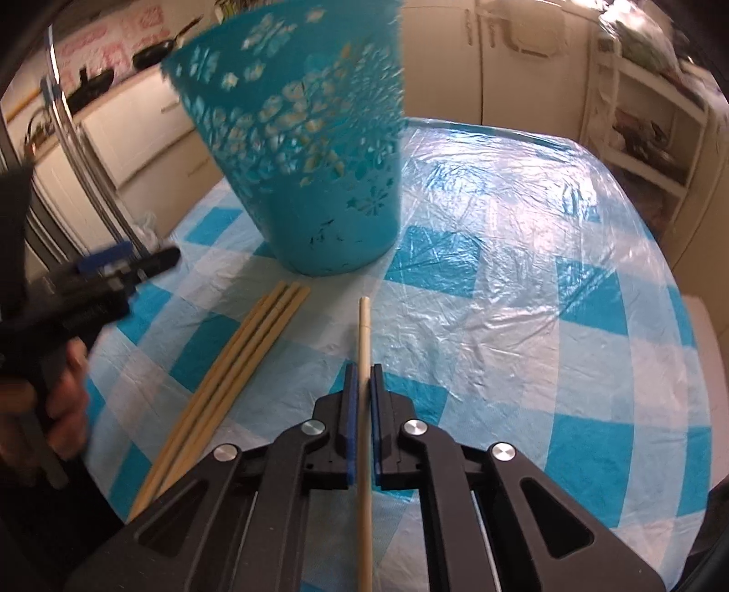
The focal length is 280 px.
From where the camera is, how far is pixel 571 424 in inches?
3.90

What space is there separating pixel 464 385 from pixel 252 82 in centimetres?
16.1

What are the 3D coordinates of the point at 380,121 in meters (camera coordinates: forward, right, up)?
(0.113, 0.008, 0.087)

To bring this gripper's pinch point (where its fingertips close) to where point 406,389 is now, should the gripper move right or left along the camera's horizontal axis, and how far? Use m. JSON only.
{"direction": "right", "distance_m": 0.019}

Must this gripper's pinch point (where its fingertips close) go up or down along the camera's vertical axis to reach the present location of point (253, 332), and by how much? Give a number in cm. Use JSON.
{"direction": "up", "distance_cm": 2.0}

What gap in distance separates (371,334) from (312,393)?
0.04 metres

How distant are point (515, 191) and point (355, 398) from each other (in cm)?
22.3

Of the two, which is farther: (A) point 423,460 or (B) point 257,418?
(B) point 257,418

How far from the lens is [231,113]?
87mm

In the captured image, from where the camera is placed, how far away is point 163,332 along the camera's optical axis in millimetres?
174

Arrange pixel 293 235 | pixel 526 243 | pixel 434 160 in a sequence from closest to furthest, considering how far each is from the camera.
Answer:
pixel 293 235 → pixel 526 243 → pixel 434 160

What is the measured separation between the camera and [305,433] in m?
0.07

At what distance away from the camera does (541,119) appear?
0.65 m

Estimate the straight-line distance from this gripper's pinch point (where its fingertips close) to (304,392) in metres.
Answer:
0.03

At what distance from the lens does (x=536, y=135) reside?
0.27m

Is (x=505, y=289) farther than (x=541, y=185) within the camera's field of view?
No

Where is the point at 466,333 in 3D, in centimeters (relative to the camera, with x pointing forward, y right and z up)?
(14.2, 5.4, -1.5)

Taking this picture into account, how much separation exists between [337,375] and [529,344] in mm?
102

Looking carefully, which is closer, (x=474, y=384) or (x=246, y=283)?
(x=474, y=384)

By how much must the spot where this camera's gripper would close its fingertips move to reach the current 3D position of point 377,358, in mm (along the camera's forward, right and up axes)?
(12, 6, 9)

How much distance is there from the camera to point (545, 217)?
0.18 m

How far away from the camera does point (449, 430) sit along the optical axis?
0.11 metres

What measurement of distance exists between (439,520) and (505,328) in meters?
0.12

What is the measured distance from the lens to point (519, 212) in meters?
0.19

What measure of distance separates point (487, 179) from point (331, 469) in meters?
0.26

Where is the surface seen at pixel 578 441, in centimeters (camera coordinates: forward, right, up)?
(9.3, 10.2, -6.5)

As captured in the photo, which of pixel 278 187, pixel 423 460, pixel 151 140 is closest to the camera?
pixel 423 460
